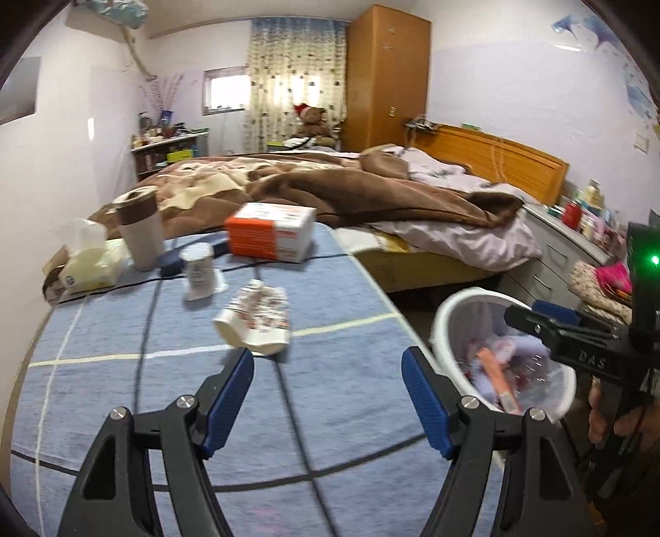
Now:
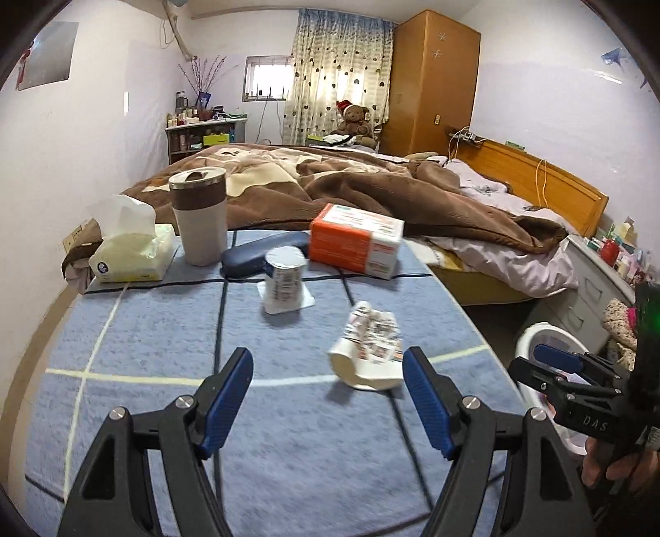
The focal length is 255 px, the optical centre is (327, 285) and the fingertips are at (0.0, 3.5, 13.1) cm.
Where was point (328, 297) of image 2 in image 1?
[240, 283]
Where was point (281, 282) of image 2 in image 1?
[193, 272]
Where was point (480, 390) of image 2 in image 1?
[378, 356]
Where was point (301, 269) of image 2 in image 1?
[212, 261]
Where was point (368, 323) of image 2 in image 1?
[258, 298]
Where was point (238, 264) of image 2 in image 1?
[169, 264]
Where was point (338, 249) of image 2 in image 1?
[250, 241]
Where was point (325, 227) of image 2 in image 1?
[236, 223]
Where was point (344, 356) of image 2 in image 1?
[224, 323]
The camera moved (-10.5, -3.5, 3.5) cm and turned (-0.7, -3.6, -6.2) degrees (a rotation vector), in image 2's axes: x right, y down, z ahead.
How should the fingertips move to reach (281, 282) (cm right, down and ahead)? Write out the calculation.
Same point in image 1: (193, 272)
Lens distortion: too large to triangulate
Estimated depth ≈ 27.8 cm
Right of the camera = (x - centre x) · depth / focal length = (281 - 327) · 27.8 / 255 = -5.0 cm
Down from the camera = (y - centre y) · depth / focal length = (282 - 285) · 27.8 / 255 = -0.3 cm
From the fingertips = (right, down, depth) - fingertips = (-5.0, -0.3, 27.8) - (0.0, 3.5, 13.1) = (-5.0, -3.8, 14.7) cm
Is that point where the fingertips would close? no
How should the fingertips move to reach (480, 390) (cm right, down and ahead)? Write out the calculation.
Same point in image 1: (378, 356)
Lens distortion: too large to triangulate
Estimated depth ≈ 22.6 cm
Right of the camera ≈ 17.0 cm
Down from the camera ≈ 11.6 cm
From the fingertips = (right, down, depth) - fingertips = (17.0, 11.6, 22.6) - (0.0, 3.5, 13.1) = (17.0, 8.1, 9.5) cm
Is that point where the fingertips would close? no
